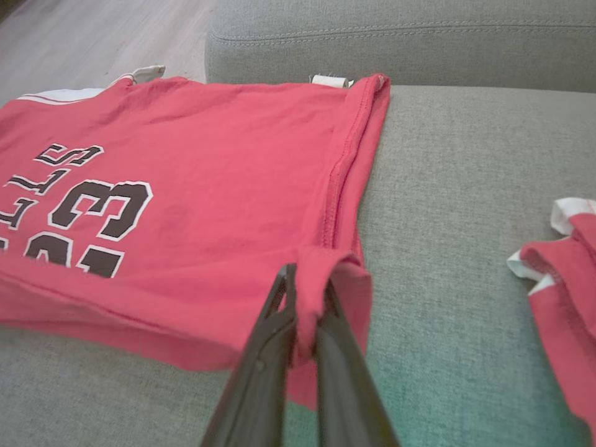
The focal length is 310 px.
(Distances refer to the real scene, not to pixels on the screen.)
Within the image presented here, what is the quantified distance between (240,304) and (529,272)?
13.1 cm

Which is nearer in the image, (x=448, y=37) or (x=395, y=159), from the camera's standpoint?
(x=395, y=159)

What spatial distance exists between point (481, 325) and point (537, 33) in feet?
1.096

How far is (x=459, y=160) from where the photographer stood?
0.604 ft

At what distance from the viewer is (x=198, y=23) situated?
112.7cm

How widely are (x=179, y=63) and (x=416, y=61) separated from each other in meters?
0.906

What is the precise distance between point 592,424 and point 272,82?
0.409 m

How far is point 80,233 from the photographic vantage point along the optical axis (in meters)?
0.190

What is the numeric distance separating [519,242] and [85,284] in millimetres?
221

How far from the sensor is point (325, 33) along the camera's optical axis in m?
0.358

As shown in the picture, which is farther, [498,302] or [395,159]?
[395,159]

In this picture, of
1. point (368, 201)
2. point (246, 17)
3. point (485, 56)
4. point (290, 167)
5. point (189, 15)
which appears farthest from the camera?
point (189, 15)

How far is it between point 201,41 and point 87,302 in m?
1.132

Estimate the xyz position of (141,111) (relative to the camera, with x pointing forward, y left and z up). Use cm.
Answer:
(26.8, 13.5, 9.6)

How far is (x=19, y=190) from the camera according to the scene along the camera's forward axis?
0.753 ft

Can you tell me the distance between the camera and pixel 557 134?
0.624ft

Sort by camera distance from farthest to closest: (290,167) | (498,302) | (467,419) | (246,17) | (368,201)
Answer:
1. (246,17)
2. (290,167)
3. (368,201)
4. (498,302)
5. (467,419)

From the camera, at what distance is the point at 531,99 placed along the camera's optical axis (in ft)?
0.726

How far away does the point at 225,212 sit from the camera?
182 millimetres

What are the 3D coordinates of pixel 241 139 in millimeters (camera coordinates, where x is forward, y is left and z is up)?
(222, 40, 59)

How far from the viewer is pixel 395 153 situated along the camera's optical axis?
0.638 ft

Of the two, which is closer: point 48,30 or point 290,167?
point 290,167

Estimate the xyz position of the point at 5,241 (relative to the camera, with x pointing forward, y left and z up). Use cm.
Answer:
(20.0, 19.8, -1.2)
